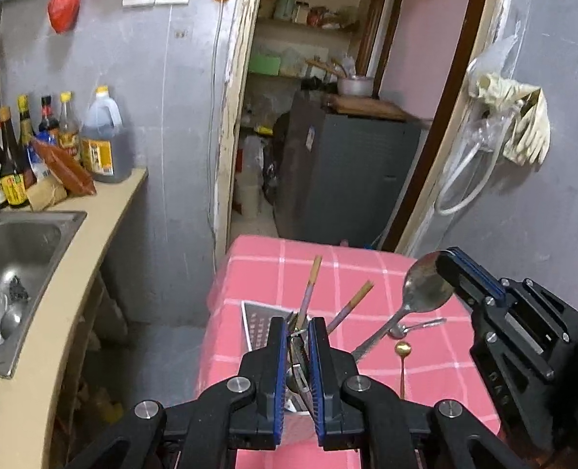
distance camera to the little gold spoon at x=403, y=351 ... 439 mm.
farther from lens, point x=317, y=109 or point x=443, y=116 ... Point x=317, y=109.
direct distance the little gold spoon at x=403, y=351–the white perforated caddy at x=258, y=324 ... 278 mm.
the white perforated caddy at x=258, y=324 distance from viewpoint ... 302 mm.
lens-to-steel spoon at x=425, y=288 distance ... 195 mm.
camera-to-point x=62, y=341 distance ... 333 mm.
